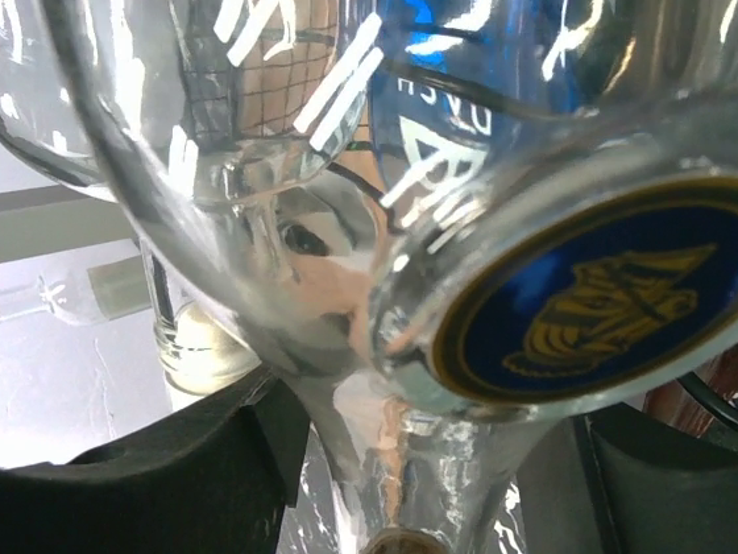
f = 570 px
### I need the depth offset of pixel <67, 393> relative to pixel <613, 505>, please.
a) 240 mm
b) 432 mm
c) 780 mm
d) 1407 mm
c)

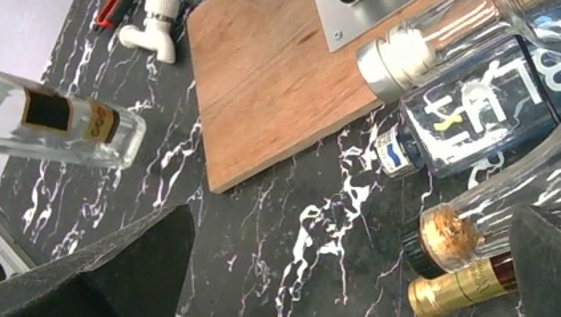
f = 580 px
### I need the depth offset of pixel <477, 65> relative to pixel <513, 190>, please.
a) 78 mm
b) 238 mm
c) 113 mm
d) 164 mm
c)

